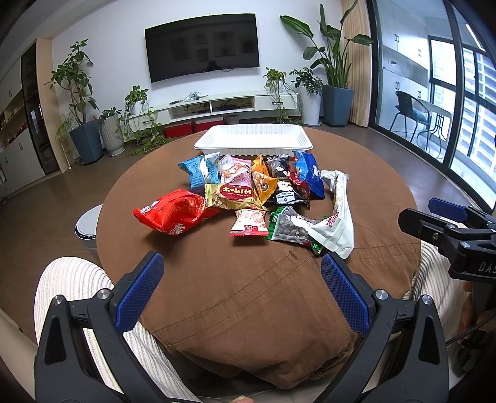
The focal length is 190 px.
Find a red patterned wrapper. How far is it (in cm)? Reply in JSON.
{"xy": [181, 209], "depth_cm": 22.6}
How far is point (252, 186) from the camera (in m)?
0.299
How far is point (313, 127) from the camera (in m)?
2.164
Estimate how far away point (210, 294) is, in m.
0.175
